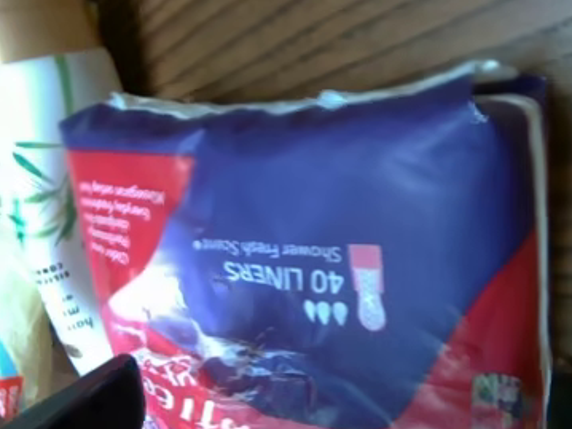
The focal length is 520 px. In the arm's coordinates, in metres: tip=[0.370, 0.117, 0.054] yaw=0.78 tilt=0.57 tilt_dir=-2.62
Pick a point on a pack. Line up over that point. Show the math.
Pack: at (314, 278)
Where the gripper would land: (356, 370)
Error right in the picture ≈ -0.009 m
Error up in the picture ≈ 0.016 m
Picture right, in the arm's axes = (cos(yaw), sin(yaw)) = (cos(0.78), sin(0.78)) = (0.711, 0.703)
Picture up, in the arm's axes = (-sin(yaw), cos(yaw)) = (-0.703, 0.711)
Move = error right × picture right + error up × picture up = -0.009 × (0.711, 0.703) + 0.016 × (-0.703, 0.711) = (-0.018, 0.005) m
New position = tip + move = (0.370, 0.117) + (-0.018, 0.005) = (0.352, 0.122) m
Length of the move = √((-0.018)² + 0.005²) = 0.019 m
Already lined up (within 0.02 m)? 0.019 < 0.02, so yes
